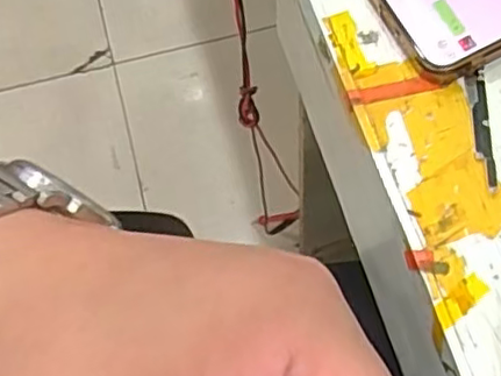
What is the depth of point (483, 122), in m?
0.321
